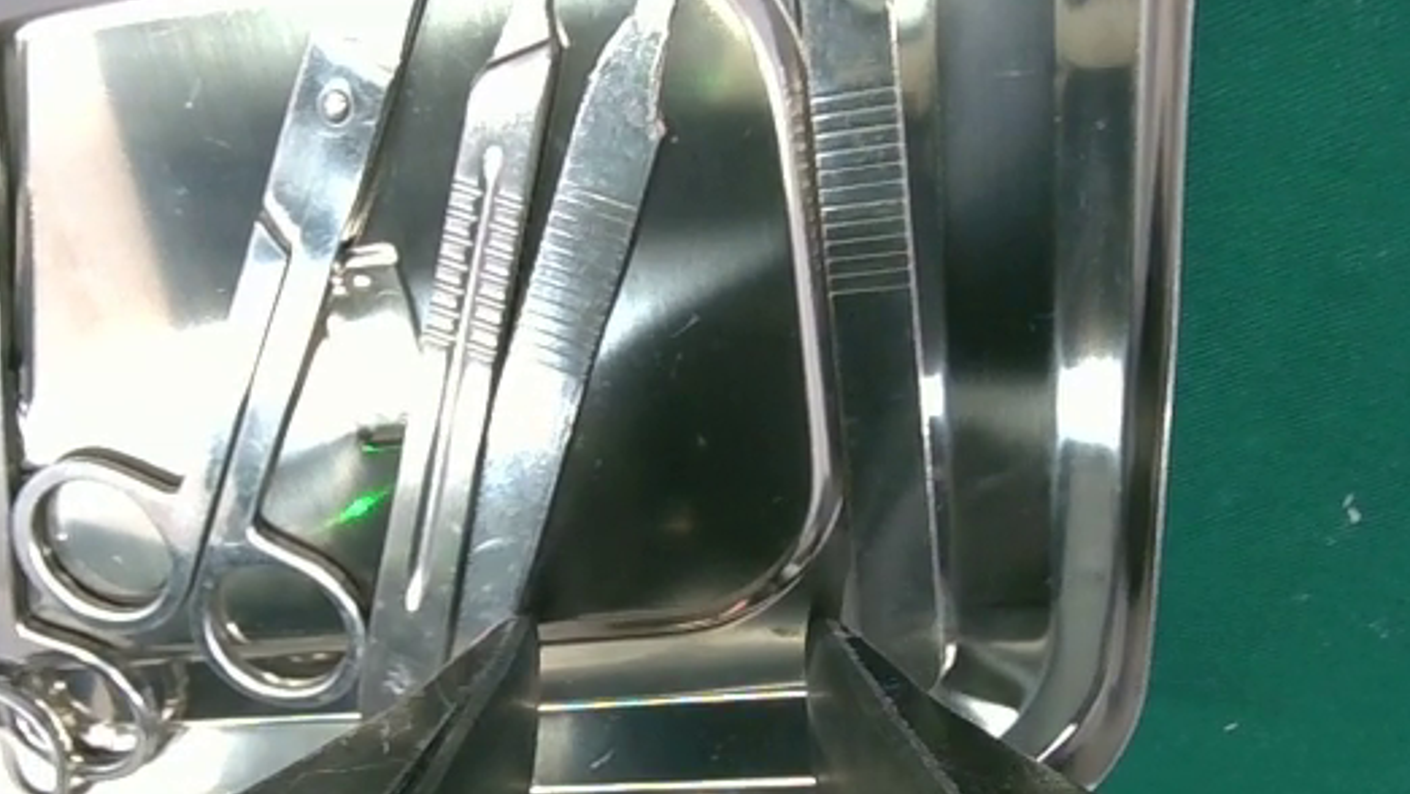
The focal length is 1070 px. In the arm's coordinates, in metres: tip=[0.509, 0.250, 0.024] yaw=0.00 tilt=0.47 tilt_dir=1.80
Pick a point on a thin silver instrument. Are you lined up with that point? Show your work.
Thin silver instrument: pixel (511, 90)
Going straight down, the gripper lands at: (674, 633)
Error right in the picture ≈ -0.018 m
Error up in the picture ≈ 0.073 m
Picture right, in the arm's axes = (cos(yaw), sin(yaw)) = (cos(0.00), sin(0.00)) = (1.000, 0.000)
Picture up, in the arm's axes = (-sin(yaw), cos(yaw)) = (0.000, 1.000)
Move = error right * picture right + error up * picture up = -0.018 * (1.000, 0.000) + 0.073 * (0.000, 1.000) = (-0.018, 0.073) m
Goal = tip + move = (0.509, 0.250) + (-0.018, 0.073) = (0.491, 0.323) m
Length of the move = sqrt((-0.018)^2 + 0.073^2) = 0.075 m
Lined up (within 0.02 m)? 0.075 >= 0.02, so no
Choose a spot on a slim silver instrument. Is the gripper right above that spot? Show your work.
Slim silver instrument: pixel (895, 598)
Going straight down, the gripper lands at: (674, 633)
Error right in the picture ≈ 0.031 m
Error up in the picture ≈ 0.008 m
Picture right, in the arm's axes = (cos(yaw), sin(yaw)) = (cos(0.00), sin(0.00)) = (1.000, 0.000)
Picture up, in the arm's axes = (-sin(yaw), cos(yaw)) = (0.000, 1.000)
Move = error right * picture right + error up * picture up = 0.031 * (1.000, 0.000) + 0.008 * (0.000, 1.000) = (0.031, 0.008) m
Goal = tip + move = (0.509, 0.250) + (0.031, 0.008) = (0.540, 0.258) m
Length of the move = sqrt(0.031^2 + 0.008^2) = 0.032 m
Lined up (within 0.02 m)? 0.032 >= 0.02, so no
